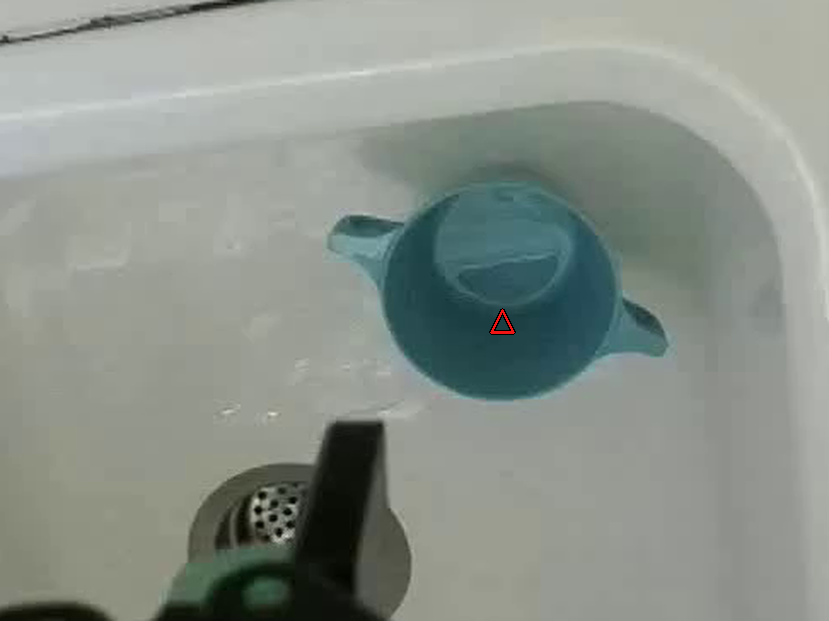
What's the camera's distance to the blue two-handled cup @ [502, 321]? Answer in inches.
Around 22 inches
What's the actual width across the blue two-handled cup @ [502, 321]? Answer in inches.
Around 4 inches
